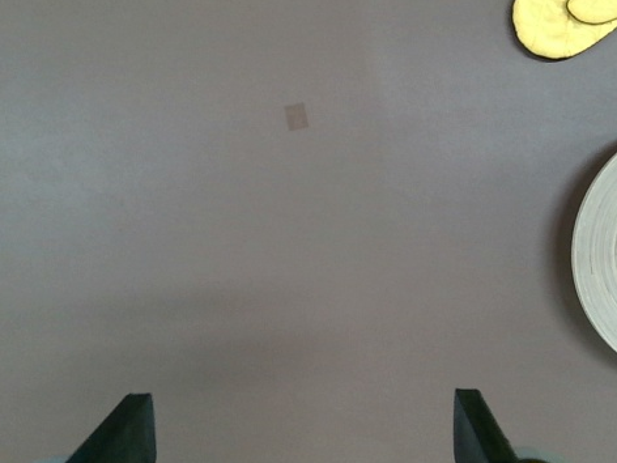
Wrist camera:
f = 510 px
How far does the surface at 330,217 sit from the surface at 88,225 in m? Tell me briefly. roughly 0.292 m
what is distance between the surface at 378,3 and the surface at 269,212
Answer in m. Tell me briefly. 0.273 m
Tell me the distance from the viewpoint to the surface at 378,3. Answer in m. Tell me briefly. About 0.568 m from the camera.
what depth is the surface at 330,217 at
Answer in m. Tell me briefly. Roughly 0.593 m.
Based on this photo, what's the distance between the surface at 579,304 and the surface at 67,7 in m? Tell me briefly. Just about 0.699 m.
